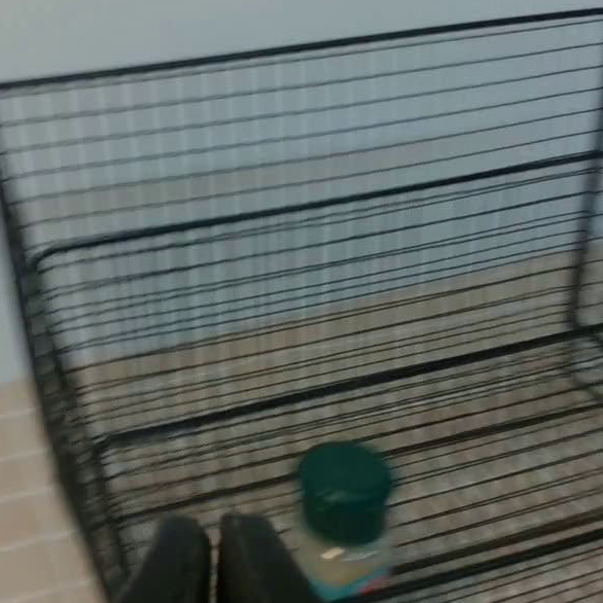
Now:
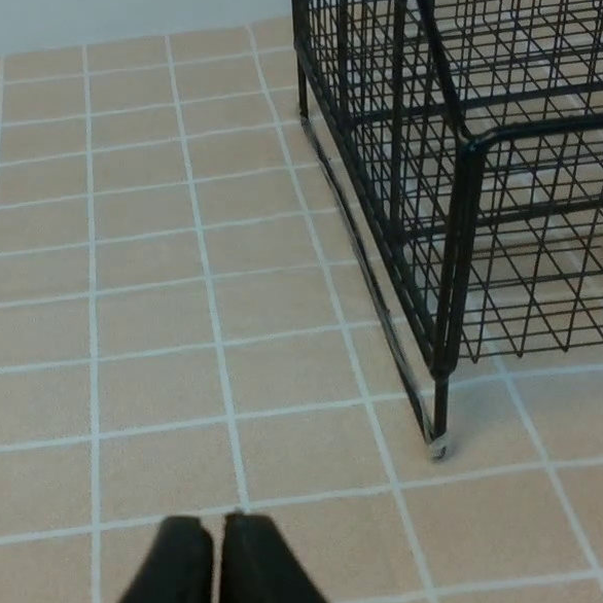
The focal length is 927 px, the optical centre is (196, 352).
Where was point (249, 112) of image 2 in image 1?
[11, 479]
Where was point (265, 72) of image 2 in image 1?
[23, 433]
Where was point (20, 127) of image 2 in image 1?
out of view
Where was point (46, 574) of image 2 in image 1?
out of view
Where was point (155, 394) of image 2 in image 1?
out of view
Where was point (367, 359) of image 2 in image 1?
out of view
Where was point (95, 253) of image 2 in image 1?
out of view
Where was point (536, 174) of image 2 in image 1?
hidden
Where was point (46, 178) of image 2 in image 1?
out of view
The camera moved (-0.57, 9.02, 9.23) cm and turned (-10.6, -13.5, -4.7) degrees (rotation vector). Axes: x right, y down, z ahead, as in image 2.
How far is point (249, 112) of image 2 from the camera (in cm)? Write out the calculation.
Match in image 1: (11, 479)
Lens distortion: small
With the camera's turn undone = (11, 479) rotated by (10.6, 13.5, 4.7) degrees = (230, 299)
Disparity in y = 299 - 112 = 187 px
Pixels from centre = 299 - 352 = -53 px
Depth = (focal length * move down - pixels from centre * move ahead) / disparity = (927 * 9.02 - (-53) * 9.23) / 187 = (8361.54 - (-489.19)) / 187 = 8850.73 / 187 = 47.3 cm
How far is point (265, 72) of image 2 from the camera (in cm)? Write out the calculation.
Match in image 1: (23, 433)
Lens distortion: small
With the camera's turn undone = (23, 433) rotated by (10.6, 13.5, 4.7) degrees = (245, 255)
Disparity in y = 255 - 72 = 183 px
Pixels from centre = 255 - 352 = -97 px
Depth = (focal length * move down - pixels from centre * move ahead) / disparity = (927 * 9.02 - (-97) * 9.23) / 183 = (8361.54 - (-895.31)) / 183 = 9256.85 / 183 = 50.6 cm
